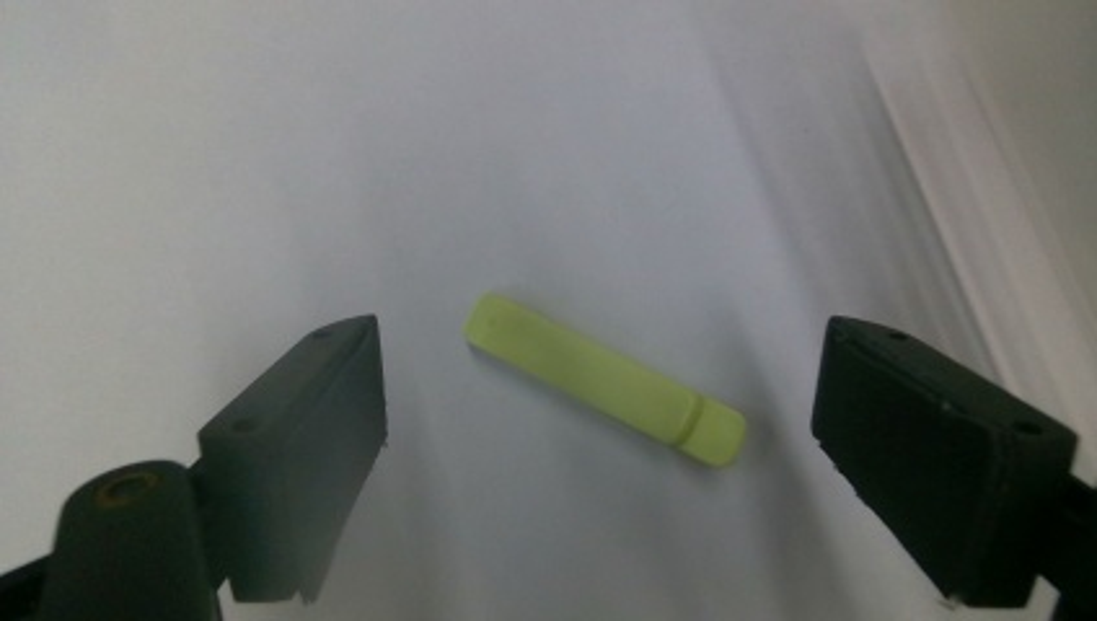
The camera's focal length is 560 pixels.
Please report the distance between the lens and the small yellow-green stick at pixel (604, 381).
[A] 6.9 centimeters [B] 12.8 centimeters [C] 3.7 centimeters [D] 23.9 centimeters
B
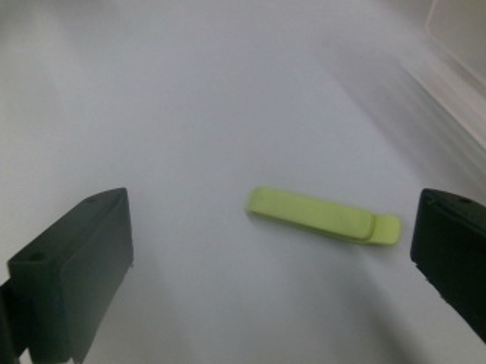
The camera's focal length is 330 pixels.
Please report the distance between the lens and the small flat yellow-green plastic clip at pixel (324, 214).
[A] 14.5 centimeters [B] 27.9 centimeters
A
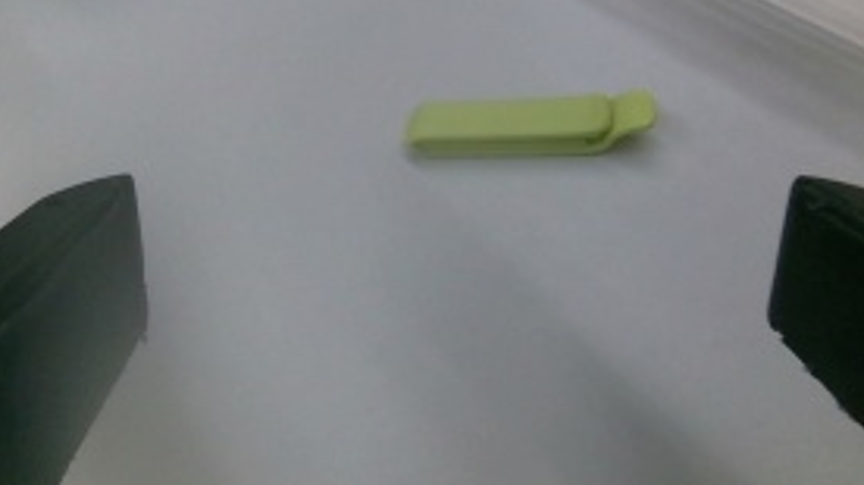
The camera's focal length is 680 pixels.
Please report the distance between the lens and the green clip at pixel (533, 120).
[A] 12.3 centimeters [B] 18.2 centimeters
B
